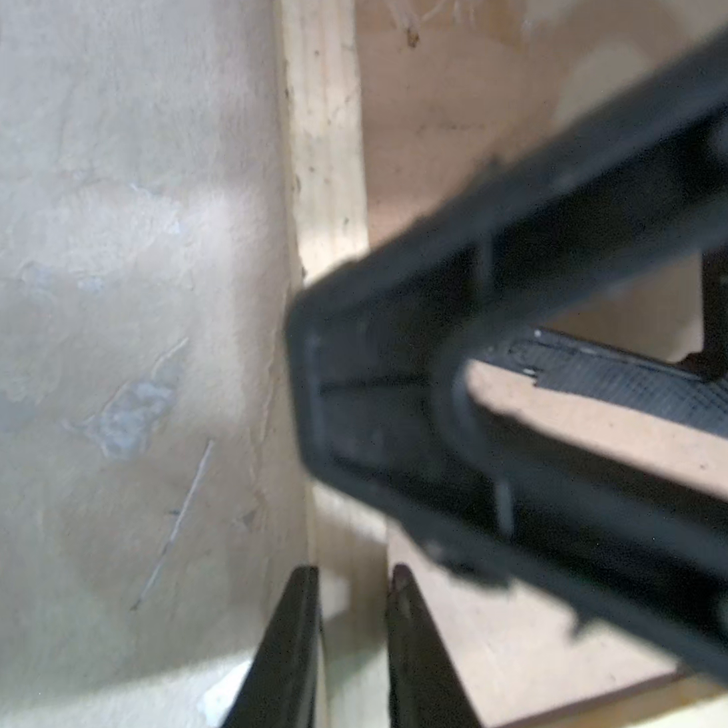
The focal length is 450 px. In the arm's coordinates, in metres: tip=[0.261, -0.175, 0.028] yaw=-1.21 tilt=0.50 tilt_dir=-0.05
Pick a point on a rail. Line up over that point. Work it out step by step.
Rail: at (326, 123)
Going straight down, the gripper lands at: (350, 596)
Gap right in the picture ~ -0.005 m
Gap up in the picture ~ 0.091 m
Picture right, in the arm's axes = (cos(yaw), sin(yaw)) = (cos(-1.21), sin(-1.21)) = (0.353, -0.936)
Picture up, in the arm's axes = (-sin(yaw), cos(yaw)) = (0.936, 0.353)
Move = gap right * picture right + gap up * picture up = -0.005 * (0.353, -0.936) + 0.091 * (0.936, 0.353) = (0.083, 0.037) m
Goal = tip + move = (0.261, -0.175) + (0.083, 0.037) = (0.344, -0.138) m
Distance to move = sqrt(0.083**2 + 0.037**2) = 0.091 m
Lined up to begin with (within 0.02 m)? 0.091 >= 0.02, so no
